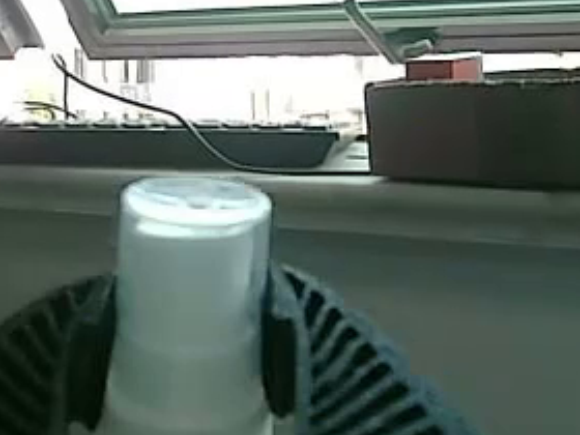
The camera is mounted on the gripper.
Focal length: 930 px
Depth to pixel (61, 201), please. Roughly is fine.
23 inches

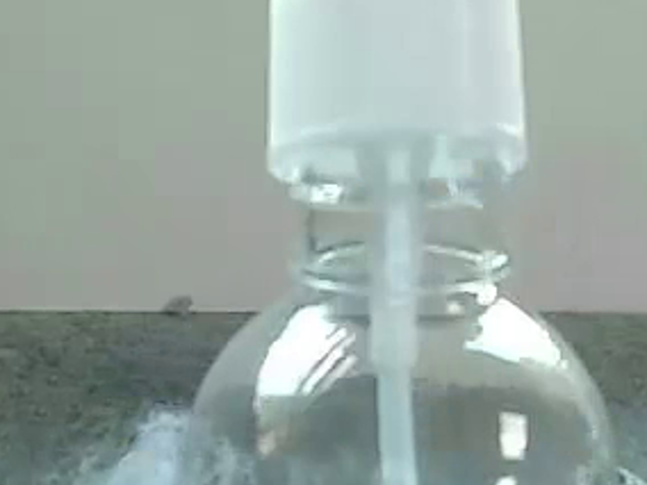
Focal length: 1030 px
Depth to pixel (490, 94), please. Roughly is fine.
4 inches

